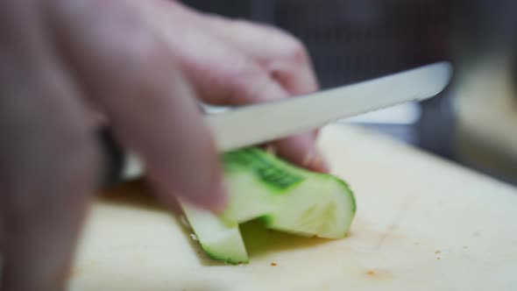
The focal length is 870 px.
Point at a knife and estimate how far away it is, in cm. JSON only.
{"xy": [297, 114], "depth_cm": 30.0}
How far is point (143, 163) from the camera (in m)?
0.249
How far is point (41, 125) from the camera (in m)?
0.233
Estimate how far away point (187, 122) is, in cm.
24.6
